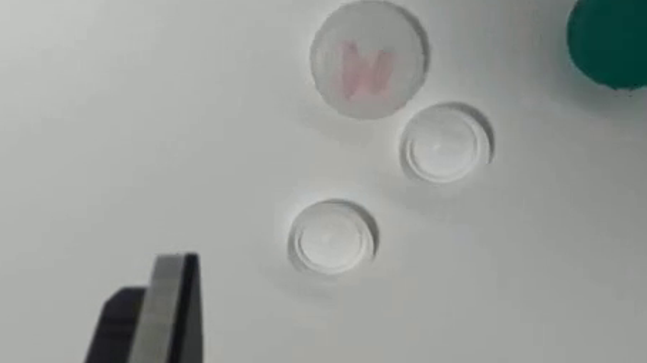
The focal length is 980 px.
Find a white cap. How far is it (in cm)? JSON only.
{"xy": [446, 141], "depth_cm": 35.1}
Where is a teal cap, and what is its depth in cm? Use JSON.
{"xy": [630, 16], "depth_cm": 32.7}
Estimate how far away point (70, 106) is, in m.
0.346
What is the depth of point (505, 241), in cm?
36.6
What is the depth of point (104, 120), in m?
0.348
